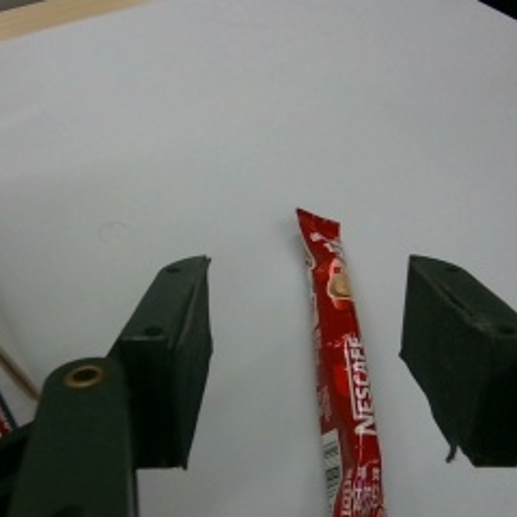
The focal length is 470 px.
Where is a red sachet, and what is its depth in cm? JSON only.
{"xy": [352, 457], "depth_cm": 15.7}
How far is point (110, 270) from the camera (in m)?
0.22
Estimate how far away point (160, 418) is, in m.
0.07
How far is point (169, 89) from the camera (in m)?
0.31
